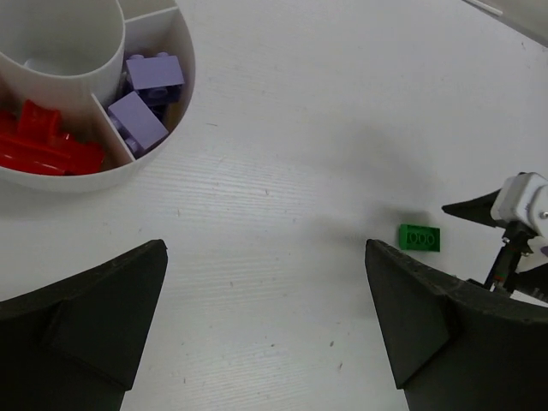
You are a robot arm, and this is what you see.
<question>What is the distance between the camera and the white divided cup at [188, 64] in centimetres? Tell me briefly.</question>
<answer>21cm.</answer>
<question>Work out how far point [413, 130] is from the camera's viewpoint. I need it in centimetres. Tell me briefly.</question>
<answer>About 44cm from the camera.</answer>
<question>Which of the two, point [508, 165] or point [141, 325], is further from the camera? Tell me briefly.</question>
<answer>The farther one is point [508, 165].</answer>
